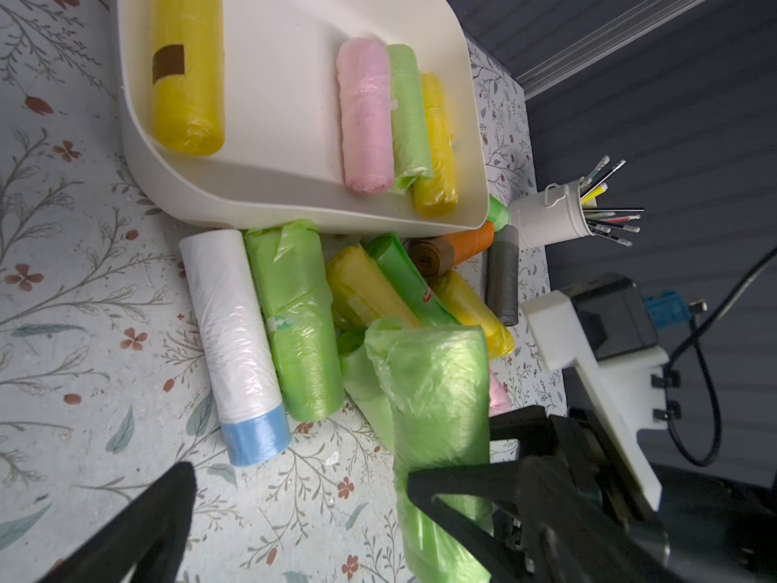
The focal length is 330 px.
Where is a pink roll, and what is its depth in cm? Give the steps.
Pixel: (363, 63)
Edge pixels: (341, 117), (390, 114)
Apparent span = sqrt((390 - 341)^2 + (117 - 114)^2) = 49 px
Actual span ≈ 4.8 cm
Depth = focal length * actual span / apparent span = 330 * 4.8 / 49 = 32.3 cm
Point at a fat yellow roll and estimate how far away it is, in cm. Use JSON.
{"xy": [434, 191], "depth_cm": 38.4}
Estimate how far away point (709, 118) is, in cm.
54.5
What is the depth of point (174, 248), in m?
0.232
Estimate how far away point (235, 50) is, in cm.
27.5
